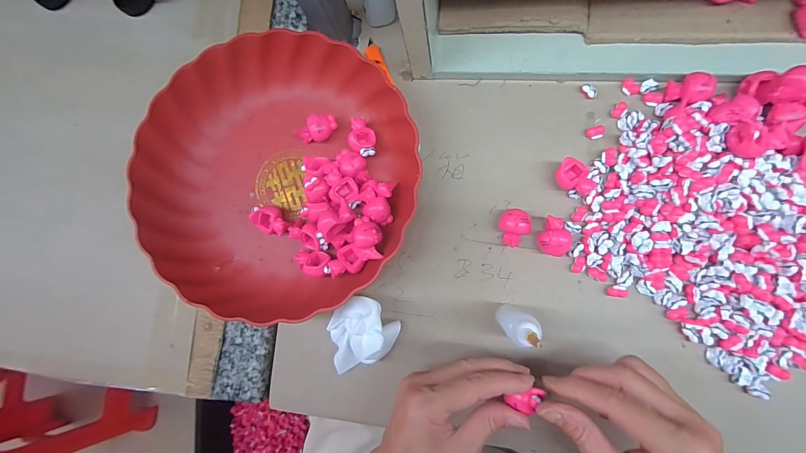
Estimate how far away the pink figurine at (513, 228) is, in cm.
29.4
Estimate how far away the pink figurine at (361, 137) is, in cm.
31.8
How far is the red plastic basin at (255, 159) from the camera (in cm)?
30.6
